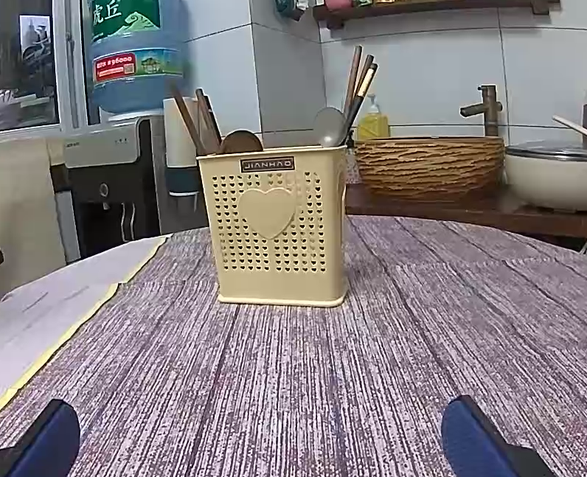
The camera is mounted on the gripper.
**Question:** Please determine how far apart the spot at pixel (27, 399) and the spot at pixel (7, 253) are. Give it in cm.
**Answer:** 90 centimetres

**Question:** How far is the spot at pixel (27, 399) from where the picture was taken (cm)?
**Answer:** 28 centimetres

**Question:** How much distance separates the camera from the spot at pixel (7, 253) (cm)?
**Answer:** 100 centimetres

